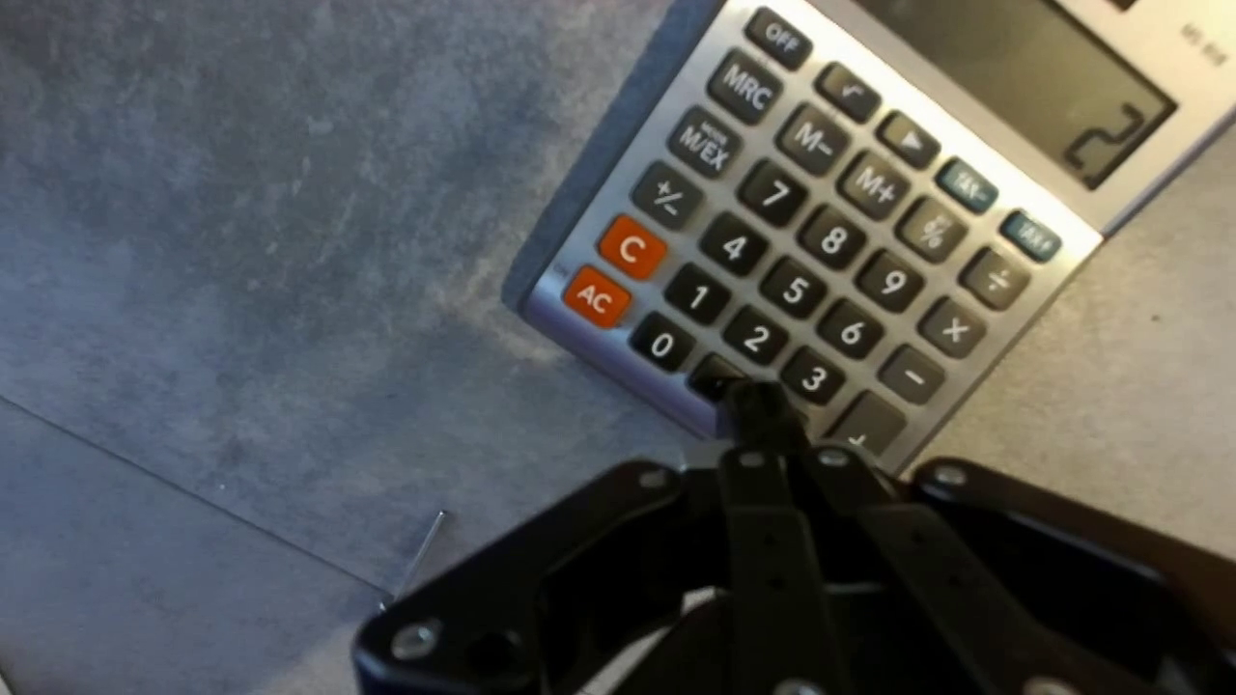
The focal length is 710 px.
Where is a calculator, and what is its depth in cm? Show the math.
Location: (618, 319)
Endpoints: (535, 236), (1110, 236)
Size in the image = 1110 - 535 = 575 px
Actual size ~ 13.5 cm
Depth = focal length * actual size / size in the image = 710 * 13.5 / 575 = 16.7 cm
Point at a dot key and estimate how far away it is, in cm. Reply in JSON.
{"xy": [714, 375], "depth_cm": 17.2}
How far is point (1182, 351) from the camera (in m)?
0.185
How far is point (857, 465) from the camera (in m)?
0.126
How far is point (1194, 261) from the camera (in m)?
0.179
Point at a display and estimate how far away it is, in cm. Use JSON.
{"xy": [1053, 87], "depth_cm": 15.4}
